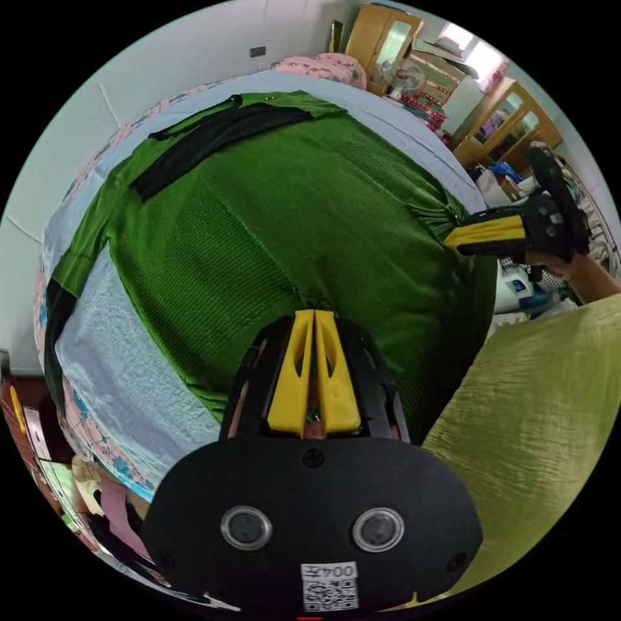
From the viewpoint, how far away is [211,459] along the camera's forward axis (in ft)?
0.140

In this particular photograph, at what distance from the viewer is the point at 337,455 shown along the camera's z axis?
46mm

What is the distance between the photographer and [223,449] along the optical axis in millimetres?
46

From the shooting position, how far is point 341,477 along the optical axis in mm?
41

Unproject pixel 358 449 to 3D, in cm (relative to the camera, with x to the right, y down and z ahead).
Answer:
(1.4, 4.1, 4.8)

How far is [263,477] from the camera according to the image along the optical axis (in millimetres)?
40

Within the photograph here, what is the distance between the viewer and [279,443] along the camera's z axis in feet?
0.162

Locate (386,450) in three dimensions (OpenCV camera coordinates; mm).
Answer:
(24, 43, 47)

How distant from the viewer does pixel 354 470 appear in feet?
0.139

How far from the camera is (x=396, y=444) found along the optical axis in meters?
0.048

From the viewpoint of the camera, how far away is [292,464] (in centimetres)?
4.4

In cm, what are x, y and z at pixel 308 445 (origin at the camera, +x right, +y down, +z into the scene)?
(-0.1, 4.0, 4.9)
